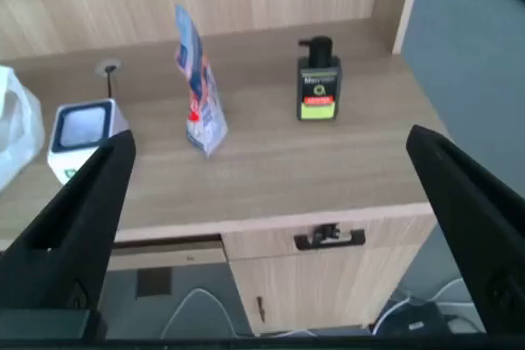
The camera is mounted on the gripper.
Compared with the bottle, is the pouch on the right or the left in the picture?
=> left
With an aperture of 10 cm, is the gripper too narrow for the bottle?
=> no
